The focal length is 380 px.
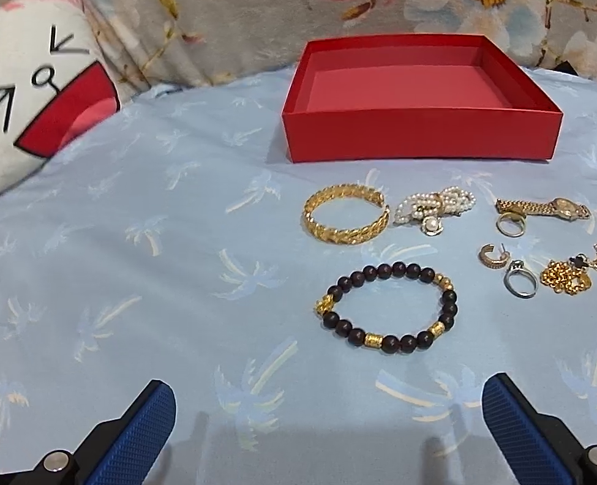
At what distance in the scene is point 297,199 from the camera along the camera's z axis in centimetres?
27.5

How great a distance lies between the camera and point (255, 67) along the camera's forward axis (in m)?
0.562

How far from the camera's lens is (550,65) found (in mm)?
470

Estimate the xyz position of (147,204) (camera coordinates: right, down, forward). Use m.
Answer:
(-0.127, -0.033, 0.299)

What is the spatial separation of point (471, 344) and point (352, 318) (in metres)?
0.060

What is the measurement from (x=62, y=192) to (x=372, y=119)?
12.86 inches

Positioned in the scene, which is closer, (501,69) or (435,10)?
(501,69)

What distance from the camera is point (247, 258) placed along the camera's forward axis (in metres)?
0.228

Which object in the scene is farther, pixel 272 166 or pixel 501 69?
pixel 501 69

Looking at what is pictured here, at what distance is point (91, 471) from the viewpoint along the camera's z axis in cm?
6.2

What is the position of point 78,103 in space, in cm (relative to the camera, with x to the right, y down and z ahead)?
(-32.1, -20.5, 45.3)

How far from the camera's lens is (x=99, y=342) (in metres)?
0.185

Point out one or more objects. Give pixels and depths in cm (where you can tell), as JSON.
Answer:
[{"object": "empty red box", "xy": [420, 135], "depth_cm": 28.8}, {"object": "cat-face pillow", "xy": [13, 111]}, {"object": "dark bead bracelet", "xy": [390, 308]}, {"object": "gold chain", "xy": [567, 276]}, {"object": "pearl bracelet", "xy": [436, 206]}, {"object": "gold watch", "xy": [543, 207], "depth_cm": 23.3}]

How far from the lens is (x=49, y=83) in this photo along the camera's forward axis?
41.3 centimetres

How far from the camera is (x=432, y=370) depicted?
0.151 m

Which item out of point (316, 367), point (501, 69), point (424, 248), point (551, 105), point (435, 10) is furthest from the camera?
point (435, 10)

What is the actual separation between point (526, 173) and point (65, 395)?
363mm

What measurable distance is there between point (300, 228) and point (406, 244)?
0.225 feet
